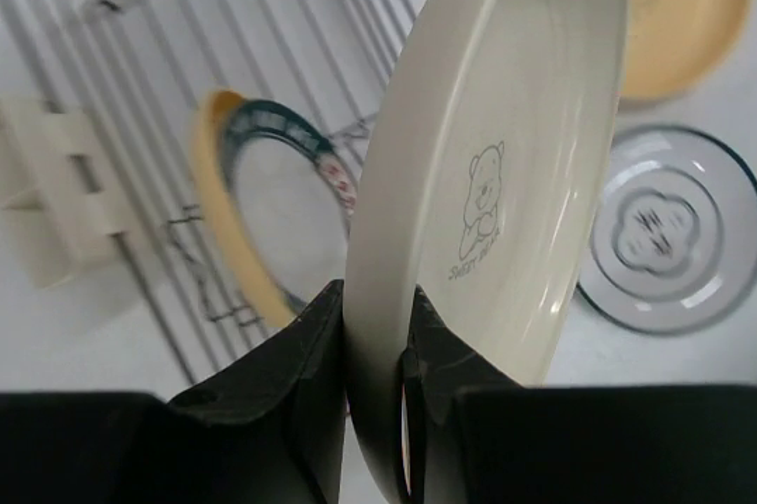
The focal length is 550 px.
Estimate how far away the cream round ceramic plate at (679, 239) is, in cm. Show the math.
True span ≈ 18.1 cm
Opposite edges: (655, 333), (706, 135)
Apparent span = √((706 - 655)² + (333 - 135)²) = 204 px
Distance = focal length · true span / apparent span = 550 · 18.1 / 204 = 48.8 cm
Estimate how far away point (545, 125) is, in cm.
22.1
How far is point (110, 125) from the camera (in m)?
0.473
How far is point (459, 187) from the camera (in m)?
0.168
